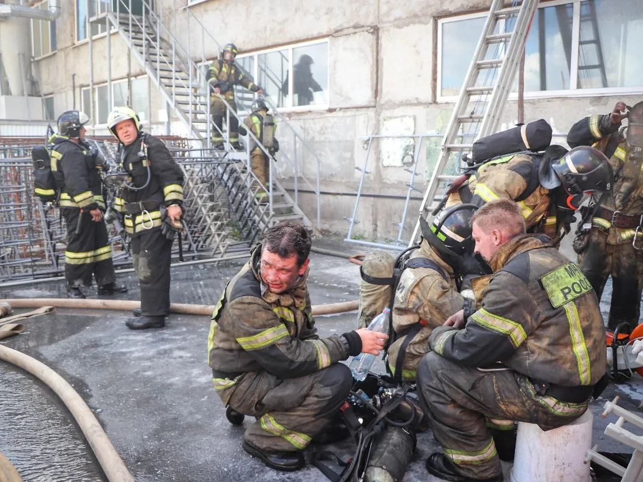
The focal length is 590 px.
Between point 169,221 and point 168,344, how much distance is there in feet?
3.65

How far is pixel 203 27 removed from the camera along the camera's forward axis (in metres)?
12.4

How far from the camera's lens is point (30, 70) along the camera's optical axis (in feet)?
64.2

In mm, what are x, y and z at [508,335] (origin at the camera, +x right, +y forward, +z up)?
(815, 2548, -409)

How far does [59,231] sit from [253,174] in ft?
9.77

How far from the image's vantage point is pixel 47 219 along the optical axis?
746 centimetres

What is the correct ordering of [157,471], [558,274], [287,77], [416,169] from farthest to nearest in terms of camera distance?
[287,77] > [416,169] > [157,471] > [558,274]

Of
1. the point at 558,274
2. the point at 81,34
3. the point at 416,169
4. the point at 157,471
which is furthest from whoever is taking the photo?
the point at 81,34

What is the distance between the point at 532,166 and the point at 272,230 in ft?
6.08

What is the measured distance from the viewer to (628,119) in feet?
15.7

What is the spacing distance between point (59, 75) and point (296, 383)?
1812 centimetres

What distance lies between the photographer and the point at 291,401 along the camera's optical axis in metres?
3.01

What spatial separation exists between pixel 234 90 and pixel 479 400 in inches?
372

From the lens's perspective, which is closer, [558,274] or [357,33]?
[558,274]

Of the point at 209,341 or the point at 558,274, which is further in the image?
the point at 209,341

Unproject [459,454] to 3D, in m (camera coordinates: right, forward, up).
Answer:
(0.67, 2.84, -1.03)

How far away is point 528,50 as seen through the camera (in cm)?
793

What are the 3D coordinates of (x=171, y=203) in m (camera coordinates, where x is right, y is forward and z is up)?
(-1.38, 5.44, 0.34)

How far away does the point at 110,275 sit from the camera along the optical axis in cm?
657

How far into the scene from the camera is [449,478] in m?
2.91

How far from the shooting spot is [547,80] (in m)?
7.80

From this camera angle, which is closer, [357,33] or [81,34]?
[357,33]

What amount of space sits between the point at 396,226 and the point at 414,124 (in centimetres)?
165
